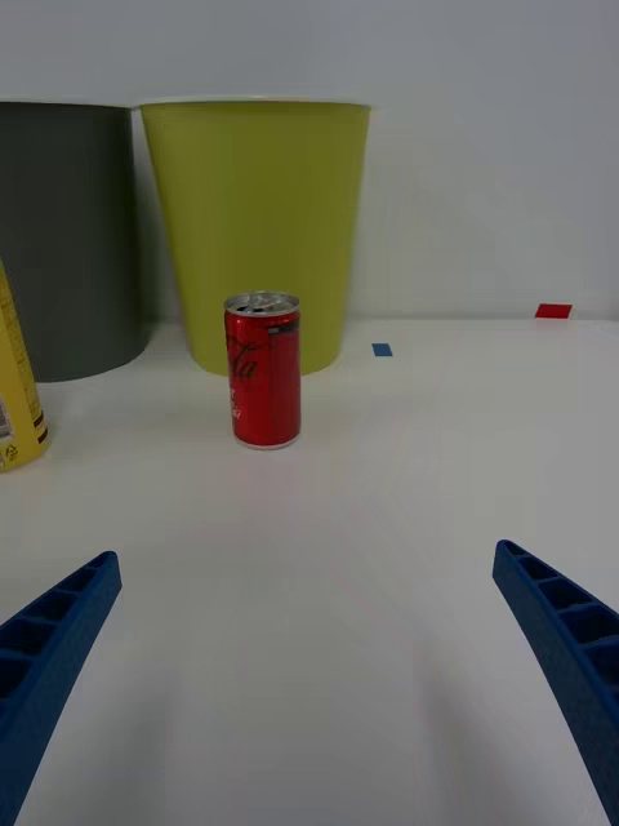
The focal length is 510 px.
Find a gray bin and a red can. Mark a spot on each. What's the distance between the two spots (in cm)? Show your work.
Gray bin: at (65, 239), depth ≈ 41.7 cm
Red can: at (262, 371), depth ≈ 34.1 cm
Difference in the image plane ≈ 20.7 cm
Depth difference = 41.7 − 34.1 = 7.6 cm
Total distance = √(difference in the image plane² + depth difference²) = √(20.7² + 7.6²) = 22.1 cm
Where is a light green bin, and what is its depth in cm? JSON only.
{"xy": [252, 229], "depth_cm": 40.3}
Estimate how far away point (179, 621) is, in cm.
24.2
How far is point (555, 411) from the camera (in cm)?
43.2
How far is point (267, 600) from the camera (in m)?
0.253
